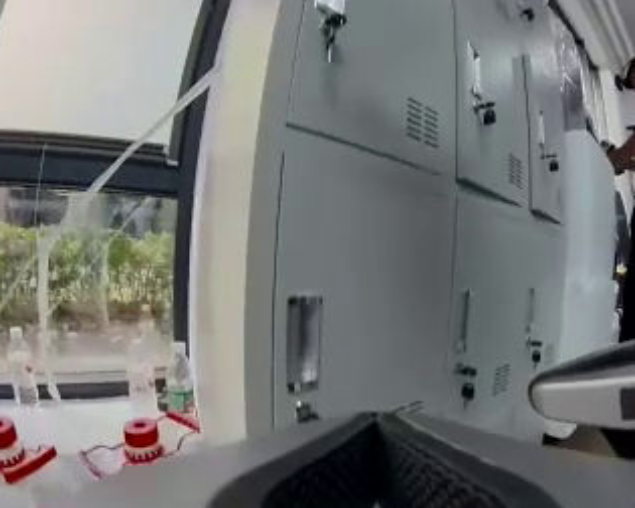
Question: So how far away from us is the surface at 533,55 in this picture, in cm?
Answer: 63 cm

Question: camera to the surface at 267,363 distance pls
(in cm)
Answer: 31 cm

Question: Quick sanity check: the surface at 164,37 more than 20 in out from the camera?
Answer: Yes

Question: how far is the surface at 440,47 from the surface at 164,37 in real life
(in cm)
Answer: 96 cm

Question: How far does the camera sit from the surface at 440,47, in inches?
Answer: 17 in

